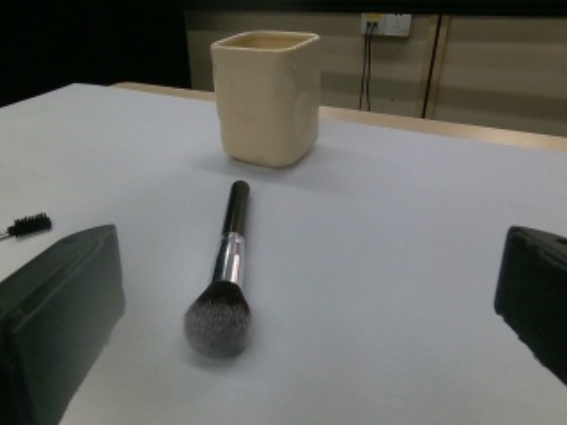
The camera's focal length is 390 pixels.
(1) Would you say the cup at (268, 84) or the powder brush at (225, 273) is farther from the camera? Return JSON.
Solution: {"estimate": "cup"}
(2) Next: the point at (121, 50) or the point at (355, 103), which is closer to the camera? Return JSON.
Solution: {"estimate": "point at (121, 50)"}
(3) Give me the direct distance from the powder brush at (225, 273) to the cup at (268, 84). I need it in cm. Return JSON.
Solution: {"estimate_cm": 17.0}
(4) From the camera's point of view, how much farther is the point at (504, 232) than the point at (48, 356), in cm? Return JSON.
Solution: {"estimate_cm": 21.1}
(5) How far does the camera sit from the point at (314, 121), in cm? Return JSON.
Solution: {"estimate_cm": 37.8}
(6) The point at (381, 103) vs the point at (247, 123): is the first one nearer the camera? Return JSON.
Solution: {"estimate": false}
